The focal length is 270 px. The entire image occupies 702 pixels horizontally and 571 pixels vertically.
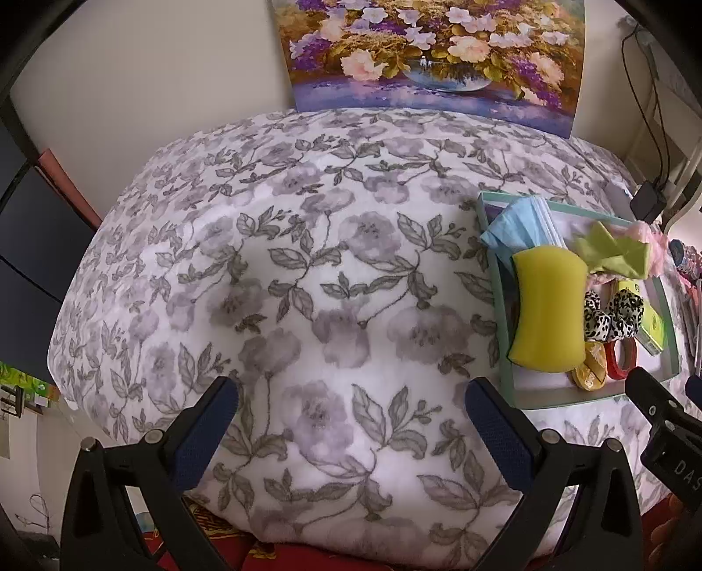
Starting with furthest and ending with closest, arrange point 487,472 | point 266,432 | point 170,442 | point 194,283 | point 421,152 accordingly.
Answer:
point 421,152
point 194,283
point 266,432
point 487,472
point 170,442

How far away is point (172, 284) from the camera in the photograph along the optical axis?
1.022 ft

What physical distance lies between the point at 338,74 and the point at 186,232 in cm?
40.9

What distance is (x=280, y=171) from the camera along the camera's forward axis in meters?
0.377

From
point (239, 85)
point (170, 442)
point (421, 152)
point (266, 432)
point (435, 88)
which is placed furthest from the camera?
point (239, 85)

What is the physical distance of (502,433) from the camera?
7.3 centimetres

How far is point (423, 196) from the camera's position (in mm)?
311

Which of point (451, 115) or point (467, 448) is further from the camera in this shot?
point (451, 115)

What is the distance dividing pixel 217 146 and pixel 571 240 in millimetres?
668

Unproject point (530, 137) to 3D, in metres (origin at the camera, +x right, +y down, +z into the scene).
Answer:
(0.342, -0.311, 0.354)

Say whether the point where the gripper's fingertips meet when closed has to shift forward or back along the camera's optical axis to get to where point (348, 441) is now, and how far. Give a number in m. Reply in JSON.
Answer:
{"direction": "forward", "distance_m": 0.076}

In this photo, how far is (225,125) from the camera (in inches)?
20.51

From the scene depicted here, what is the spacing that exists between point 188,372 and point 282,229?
20.3 centimetres

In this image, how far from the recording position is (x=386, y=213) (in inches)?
12.03

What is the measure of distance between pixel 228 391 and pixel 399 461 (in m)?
0.162

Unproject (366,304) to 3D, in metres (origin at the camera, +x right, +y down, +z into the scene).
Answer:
(0.016, 0.002, 0.259)

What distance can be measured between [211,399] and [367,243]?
0.238 metres

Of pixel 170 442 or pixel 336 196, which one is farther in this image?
pixel 336 196

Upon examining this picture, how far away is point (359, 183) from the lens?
335mm

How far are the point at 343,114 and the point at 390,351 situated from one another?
46.1 centimetres

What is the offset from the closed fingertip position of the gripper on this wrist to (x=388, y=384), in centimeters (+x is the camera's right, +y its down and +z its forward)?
(3.3, 3.6, 9.3)

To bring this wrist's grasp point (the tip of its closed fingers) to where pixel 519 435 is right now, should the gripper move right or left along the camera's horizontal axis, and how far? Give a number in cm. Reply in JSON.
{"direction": "right", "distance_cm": 5.3}

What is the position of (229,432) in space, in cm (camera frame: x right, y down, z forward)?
(-11.6, 12.6, 22.0)

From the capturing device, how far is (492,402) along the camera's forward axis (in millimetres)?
84

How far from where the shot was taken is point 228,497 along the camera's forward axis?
188 millimetres

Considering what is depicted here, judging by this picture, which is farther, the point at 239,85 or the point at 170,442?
the point at 239,85

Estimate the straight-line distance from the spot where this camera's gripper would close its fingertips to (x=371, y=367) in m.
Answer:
0.106
